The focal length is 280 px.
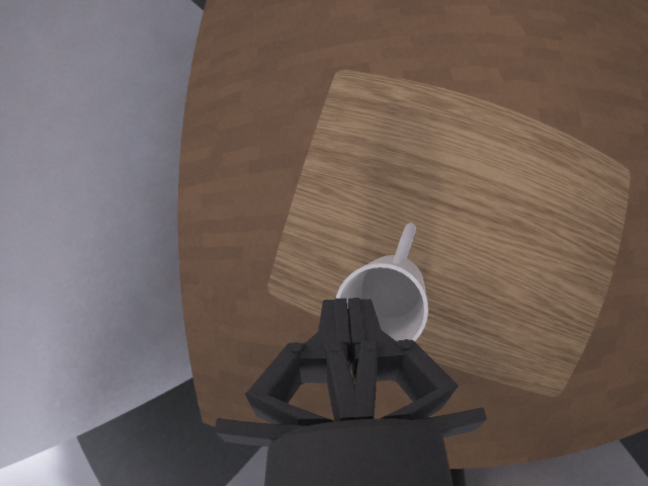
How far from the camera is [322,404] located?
34.5 cm

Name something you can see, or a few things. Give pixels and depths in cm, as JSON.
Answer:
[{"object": "mug", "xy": [392, 291], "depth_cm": 31.1}]

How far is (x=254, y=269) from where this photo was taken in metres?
0.372

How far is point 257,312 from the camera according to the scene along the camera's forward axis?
372mm

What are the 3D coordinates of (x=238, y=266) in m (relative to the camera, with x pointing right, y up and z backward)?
(-0.119, -0.033, -0.381)

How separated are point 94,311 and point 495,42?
772 millimetres

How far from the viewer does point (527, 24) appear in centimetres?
23.9

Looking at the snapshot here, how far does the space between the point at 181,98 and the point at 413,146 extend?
2.030 feet

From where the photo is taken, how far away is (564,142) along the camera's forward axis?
0.788 ft

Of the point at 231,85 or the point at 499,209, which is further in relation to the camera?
the point at 231,85

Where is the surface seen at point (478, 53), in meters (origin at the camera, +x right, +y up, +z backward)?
(0.199, 0.244, -0.269)

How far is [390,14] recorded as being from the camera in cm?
30.3

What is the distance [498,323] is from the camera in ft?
0.900

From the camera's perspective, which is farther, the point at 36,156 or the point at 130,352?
the point at 130,352

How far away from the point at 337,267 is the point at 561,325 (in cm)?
29.2

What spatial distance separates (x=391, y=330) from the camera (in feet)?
0.863

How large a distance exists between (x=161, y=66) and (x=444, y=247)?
0.726m

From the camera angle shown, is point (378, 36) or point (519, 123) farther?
point (378, 36)
